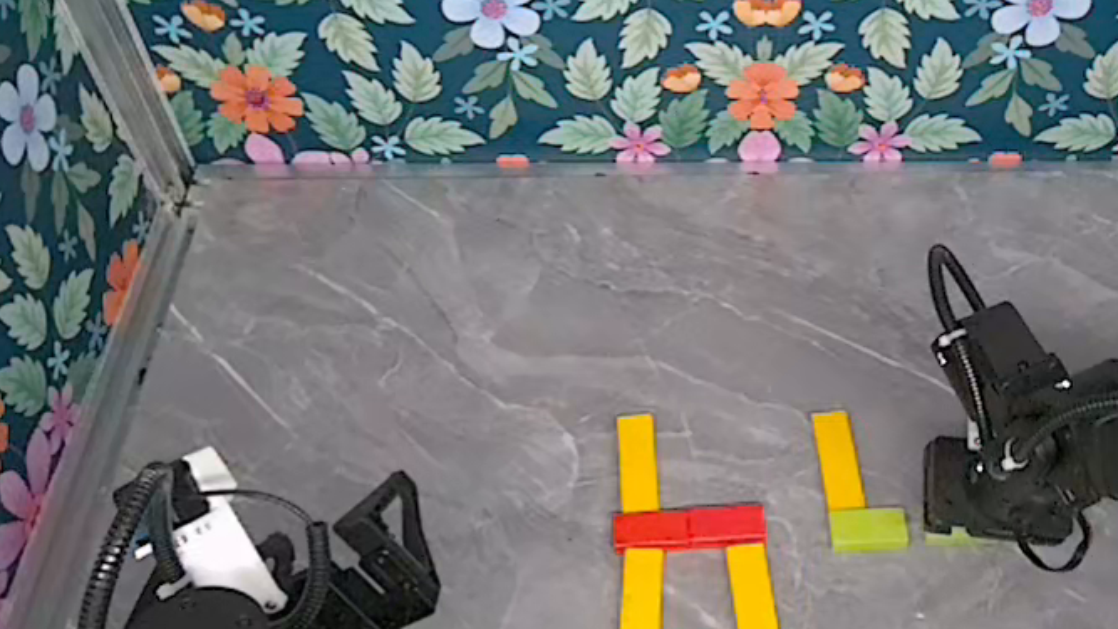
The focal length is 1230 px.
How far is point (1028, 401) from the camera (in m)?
0.72
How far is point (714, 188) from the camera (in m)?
1.22
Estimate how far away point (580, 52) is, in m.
1.16
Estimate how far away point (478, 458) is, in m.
1.02
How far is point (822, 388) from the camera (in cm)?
107.0
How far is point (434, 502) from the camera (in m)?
1.00
